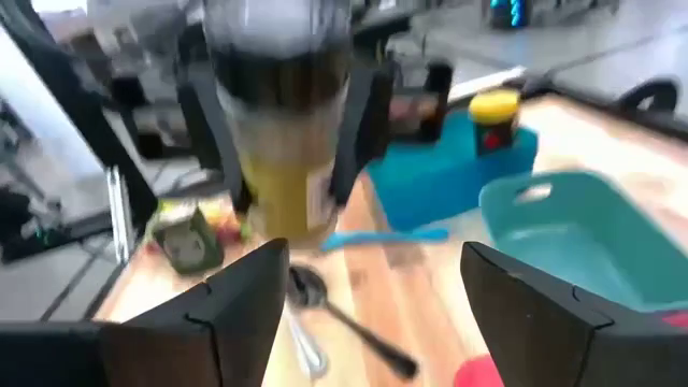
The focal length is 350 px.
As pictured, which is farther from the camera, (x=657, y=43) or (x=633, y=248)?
(x=657, y=43)

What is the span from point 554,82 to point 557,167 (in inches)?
10.23

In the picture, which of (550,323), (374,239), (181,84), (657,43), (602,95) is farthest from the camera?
(657,43)

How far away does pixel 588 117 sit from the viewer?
1.640ft

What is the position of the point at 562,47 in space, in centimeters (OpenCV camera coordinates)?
(211.2, -142.5, 335.0)

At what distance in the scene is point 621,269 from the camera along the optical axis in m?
0.274

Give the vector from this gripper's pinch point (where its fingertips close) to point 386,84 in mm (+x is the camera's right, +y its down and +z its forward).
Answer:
(11, -75, 70)

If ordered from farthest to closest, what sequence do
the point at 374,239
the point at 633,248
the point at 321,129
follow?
the point at 374,239
the point at 633,248
the point at 321,129

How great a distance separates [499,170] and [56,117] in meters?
4.078

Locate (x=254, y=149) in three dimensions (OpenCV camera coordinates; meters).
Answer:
(-0.031, -0.016, 0.121)

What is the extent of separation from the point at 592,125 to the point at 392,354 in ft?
1.411

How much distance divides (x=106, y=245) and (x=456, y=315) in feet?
1.907

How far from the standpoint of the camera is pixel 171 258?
42.7cm

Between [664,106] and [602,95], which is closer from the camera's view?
[664,106]

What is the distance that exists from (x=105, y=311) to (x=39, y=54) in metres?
0.357

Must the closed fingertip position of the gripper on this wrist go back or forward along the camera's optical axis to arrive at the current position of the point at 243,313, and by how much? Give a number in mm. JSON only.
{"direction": "back", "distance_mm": 38}

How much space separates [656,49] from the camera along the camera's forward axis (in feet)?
9.046

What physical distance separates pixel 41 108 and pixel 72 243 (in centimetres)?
350.6

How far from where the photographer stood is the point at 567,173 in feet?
1.031

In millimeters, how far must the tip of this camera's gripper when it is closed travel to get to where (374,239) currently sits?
298

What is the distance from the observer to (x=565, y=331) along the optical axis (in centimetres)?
6.3

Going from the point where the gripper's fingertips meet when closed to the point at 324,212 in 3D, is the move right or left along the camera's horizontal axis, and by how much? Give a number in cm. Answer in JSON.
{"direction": "left", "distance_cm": 1.9}

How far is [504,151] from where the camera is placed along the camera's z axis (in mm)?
368

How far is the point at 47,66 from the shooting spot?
1.569 ft

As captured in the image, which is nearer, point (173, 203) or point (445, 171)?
point (445, 171)

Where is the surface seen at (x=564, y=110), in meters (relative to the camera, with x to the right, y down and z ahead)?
(0.343, -0.132, 0.539)

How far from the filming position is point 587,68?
2.842m
